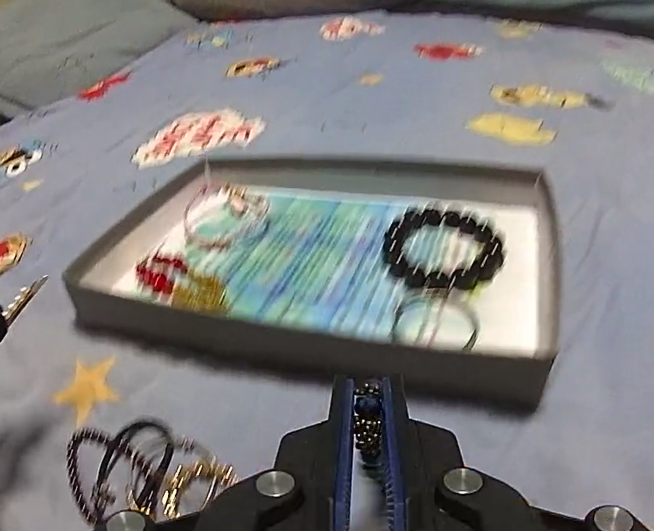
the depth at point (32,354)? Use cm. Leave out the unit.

28.3

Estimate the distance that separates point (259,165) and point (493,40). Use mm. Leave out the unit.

678

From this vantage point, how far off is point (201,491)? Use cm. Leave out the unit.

19.8

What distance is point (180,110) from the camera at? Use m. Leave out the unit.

0.649

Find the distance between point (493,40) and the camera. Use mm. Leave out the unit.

835

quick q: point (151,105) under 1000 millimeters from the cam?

yep

